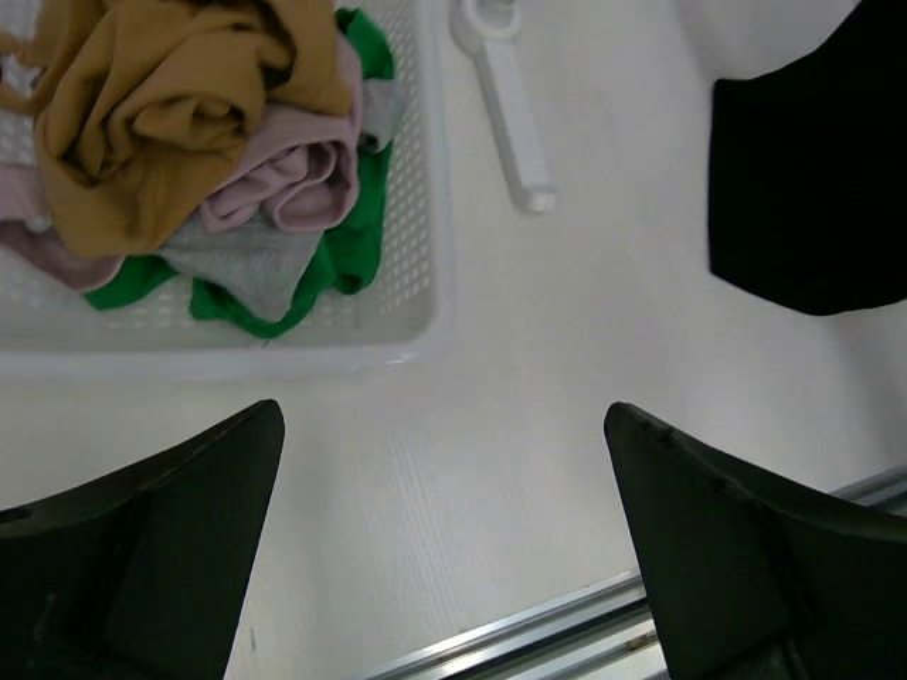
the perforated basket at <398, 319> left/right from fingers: Left by 3.6cm.
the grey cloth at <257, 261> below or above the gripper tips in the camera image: Above.
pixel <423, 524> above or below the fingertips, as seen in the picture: Below.
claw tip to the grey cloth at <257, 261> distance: 22.6cm.
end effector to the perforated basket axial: 16.6cm.
